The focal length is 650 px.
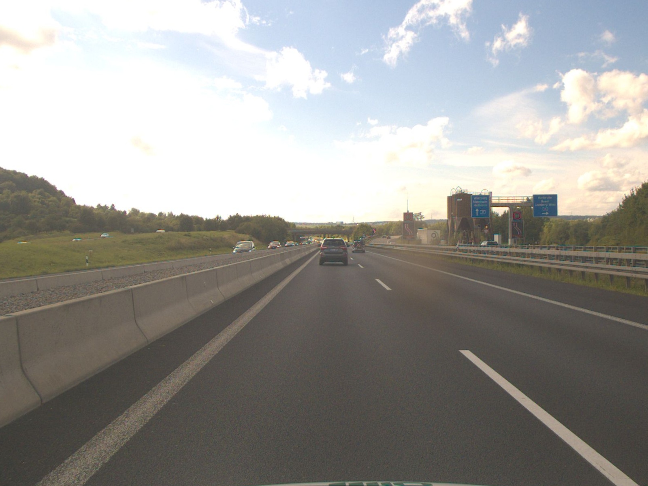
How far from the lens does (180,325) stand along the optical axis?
1155cm

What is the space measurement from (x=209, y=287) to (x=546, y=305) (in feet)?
26.3

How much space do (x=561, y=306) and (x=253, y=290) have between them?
9.31 meters

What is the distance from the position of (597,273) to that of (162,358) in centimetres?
2017

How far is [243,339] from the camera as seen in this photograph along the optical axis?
407 inches

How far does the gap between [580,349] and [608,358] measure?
0.68 m

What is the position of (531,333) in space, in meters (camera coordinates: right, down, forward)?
(3.51, 1.47, 10.95)

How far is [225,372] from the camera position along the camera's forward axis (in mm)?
7698

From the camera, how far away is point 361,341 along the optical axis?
10.3 meters

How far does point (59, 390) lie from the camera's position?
6.46 m

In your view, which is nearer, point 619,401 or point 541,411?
point 541,411

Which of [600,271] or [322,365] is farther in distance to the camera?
[600,271]

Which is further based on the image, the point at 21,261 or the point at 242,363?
the point at 21,261

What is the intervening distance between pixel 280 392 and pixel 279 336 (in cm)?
389

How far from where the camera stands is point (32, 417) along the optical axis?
568 cm

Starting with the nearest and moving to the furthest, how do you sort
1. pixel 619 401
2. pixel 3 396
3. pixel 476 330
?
pixel 3 396
pixel 619 401
pixel 476 330

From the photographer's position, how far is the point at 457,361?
8.51 m

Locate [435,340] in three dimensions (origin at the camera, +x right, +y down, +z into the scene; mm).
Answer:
(1745, 1455, 10214)

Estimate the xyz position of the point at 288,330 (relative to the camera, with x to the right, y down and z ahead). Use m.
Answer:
(-0.62, 1.46, 11.43)

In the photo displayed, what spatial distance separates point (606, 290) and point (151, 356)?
53.0 ft

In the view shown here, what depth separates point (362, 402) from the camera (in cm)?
626

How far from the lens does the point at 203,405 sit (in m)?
6.19

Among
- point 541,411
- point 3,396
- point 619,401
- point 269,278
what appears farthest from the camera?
point 269,278
